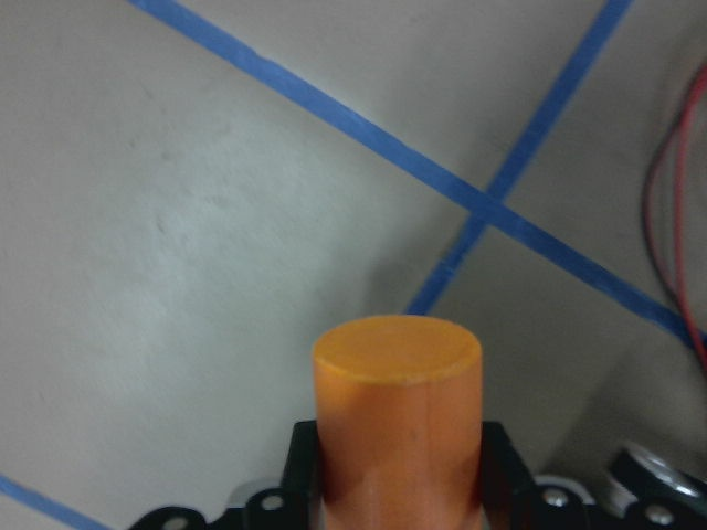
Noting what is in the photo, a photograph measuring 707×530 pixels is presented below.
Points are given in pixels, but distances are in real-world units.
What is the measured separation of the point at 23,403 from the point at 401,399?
0.21 m

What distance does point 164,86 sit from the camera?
0.22 metres

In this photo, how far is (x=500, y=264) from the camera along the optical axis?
23.5 centimetres

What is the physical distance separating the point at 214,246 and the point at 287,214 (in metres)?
0.04

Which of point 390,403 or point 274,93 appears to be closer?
point 390,403

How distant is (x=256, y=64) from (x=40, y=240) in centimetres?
12.4

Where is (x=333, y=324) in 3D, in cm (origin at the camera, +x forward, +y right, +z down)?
(24.0, -1.1, 2.7)

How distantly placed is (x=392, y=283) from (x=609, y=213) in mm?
103

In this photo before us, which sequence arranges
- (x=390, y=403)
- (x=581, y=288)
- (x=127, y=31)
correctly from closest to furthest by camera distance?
1. (x=390, y=403)
2. (x=127, y=31)
3. (x=581, y=288)

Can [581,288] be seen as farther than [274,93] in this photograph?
Yes

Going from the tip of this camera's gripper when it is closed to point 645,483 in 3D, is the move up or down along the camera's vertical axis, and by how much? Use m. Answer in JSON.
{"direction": "down", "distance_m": 0.024}

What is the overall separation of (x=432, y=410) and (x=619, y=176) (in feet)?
0.53

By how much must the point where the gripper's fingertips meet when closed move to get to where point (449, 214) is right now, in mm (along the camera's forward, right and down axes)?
(70, 29, -81)

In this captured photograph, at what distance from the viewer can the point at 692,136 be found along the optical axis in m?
0.23

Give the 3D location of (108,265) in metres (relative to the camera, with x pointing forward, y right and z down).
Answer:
(0.232, -0.112, -0.001)

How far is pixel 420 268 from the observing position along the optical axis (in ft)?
0.77

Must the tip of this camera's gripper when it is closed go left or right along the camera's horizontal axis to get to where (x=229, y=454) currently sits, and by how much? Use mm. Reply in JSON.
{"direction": "left", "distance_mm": 75}

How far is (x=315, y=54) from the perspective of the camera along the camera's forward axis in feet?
0.71

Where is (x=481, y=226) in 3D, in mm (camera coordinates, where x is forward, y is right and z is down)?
(232, 56, -18)

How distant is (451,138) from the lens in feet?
0.73

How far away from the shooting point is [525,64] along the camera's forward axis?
218mm

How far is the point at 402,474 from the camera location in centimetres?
12.8

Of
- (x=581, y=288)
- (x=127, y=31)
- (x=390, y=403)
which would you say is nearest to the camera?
(x=390, y=403)

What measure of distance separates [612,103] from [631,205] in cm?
4.6

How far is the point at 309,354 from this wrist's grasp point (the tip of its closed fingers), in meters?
0.09

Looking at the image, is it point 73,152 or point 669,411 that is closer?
point 73,152

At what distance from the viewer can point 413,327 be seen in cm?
15.8
